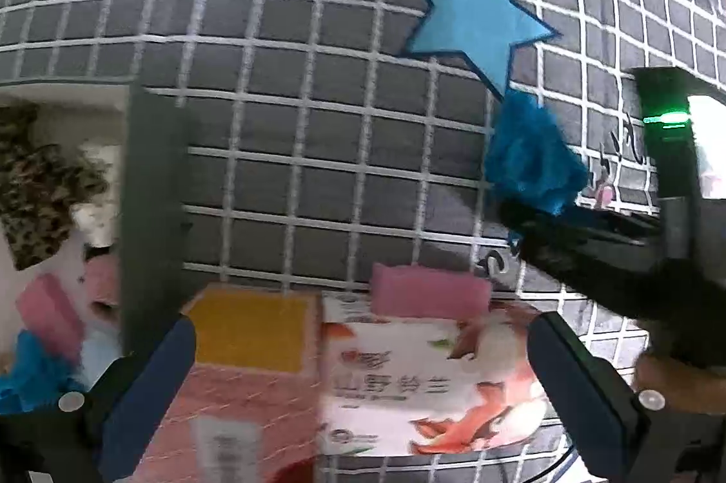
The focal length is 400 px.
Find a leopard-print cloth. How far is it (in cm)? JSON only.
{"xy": [29, 183], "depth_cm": 17.3}
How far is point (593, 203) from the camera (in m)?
0.279
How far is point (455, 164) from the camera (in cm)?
26.7
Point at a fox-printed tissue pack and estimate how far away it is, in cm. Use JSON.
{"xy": [423, 389], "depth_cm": 20.3}
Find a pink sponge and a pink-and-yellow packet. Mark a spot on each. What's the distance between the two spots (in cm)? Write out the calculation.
Pink sponge: pixel (429, 292), depth: about 22.0 cm
Pink-and-yellow packet: pixel (236, 415), depth: about 11.0 cm
Difference across the image: about 8.1 cm
Depth difference = 22.0 - 11.0 = 11.0 cm
Distance = sqrt(difference across the image^2 + depth difference^2) = sqrt(8.1^2 + 11.0^2) = 13.7 cm
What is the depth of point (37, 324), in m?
0.201
